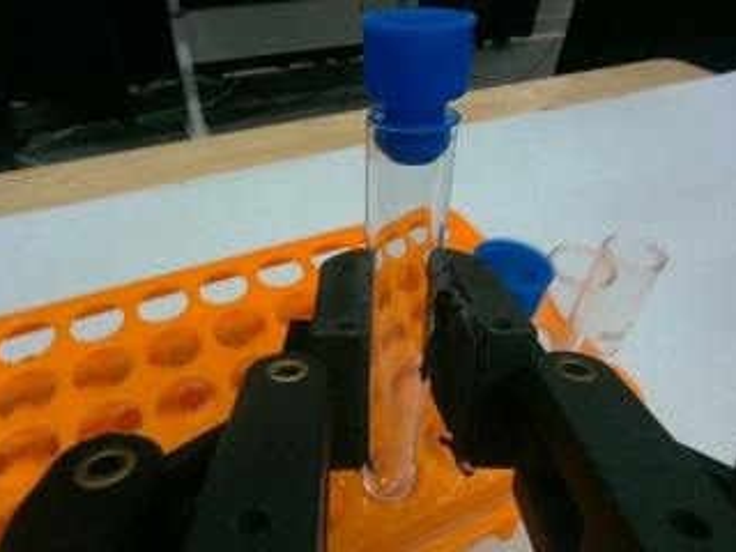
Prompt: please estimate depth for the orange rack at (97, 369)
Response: 16.0cm.

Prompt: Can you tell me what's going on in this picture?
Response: A black gripper is holding a clear test tube with a blue stopper above an orange rack on a white-covered table, with more tubes standing to the right.

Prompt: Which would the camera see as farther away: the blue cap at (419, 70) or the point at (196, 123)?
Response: The point at (196, 123).

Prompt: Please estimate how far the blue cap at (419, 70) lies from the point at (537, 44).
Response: 281.9cm.

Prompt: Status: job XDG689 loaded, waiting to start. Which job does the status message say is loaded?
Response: Job XDG689

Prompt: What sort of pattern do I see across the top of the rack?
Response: It has rows of evenly spaced round holes.

